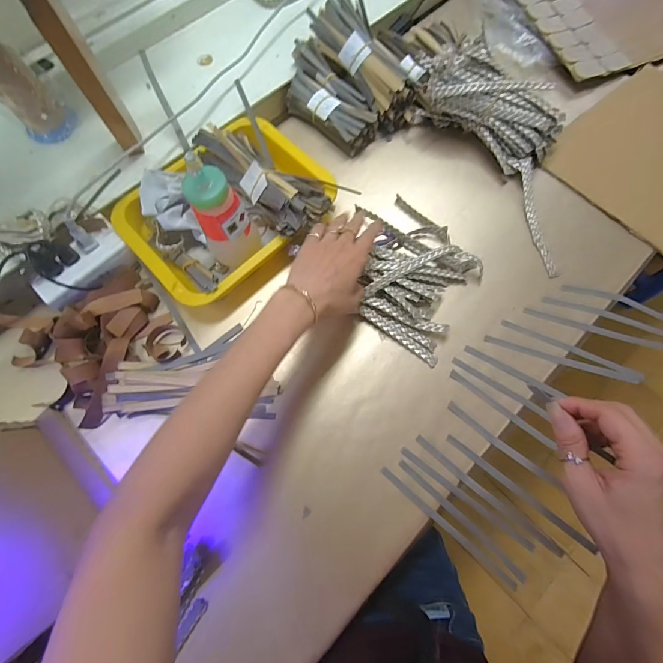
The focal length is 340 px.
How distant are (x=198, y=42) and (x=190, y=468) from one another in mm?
648

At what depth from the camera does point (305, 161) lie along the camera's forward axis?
0.465 m

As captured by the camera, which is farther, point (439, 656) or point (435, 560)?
point (435, 560)

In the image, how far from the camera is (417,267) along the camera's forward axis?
434 mm

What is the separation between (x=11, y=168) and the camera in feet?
1.529

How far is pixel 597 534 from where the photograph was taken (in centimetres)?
24.9

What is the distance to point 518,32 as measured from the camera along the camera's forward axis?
57.0cm

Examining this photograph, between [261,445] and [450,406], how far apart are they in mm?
224

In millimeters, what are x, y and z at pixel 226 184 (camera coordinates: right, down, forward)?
(-109, -152, 356)

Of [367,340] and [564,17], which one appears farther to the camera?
[564,17]

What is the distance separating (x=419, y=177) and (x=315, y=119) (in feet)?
0.588

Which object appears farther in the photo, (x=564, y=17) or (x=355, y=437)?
(x=564, y=17)

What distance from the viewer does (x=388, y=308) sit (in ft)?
1.404

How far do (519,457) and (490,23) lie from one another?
0.699 meters

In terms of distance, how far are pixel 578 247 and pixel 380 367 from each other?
1.079ft

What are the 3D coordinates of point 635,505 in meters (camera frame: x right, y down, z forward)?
(0.207, 0.118, 0.234)

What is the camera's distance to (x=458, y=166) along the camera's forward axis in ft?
1.656

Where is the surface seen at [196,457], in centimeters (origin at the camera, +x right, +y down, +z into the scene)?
(-9.7, 9.0, 24.6)

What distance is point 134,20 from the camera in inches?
20.69

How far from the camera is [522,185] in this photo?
1.589 ft

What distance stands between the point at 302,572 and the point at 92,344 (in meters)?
0.356

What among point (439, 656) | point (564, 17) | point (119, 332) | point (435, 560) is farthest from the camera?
point (564, 17)

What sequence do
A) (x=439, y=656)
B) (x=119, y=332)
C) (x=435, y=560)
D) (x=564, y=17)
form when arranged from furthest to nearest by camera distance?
1. (x=564, y=17)
2. (x=435, y=560)
3. (x=119, y=332)
4. (x=439, y=656)
